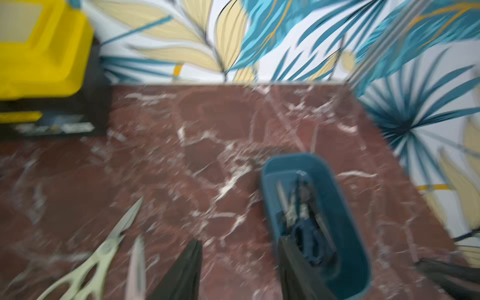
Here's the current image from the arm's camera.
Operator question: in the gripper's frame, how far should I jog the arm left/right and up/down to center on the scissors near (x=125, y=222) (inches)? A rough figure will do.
left: 8 in; down: 6 in

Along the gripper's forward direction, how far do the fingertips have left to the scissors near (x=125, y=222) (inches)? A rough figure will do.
6 in

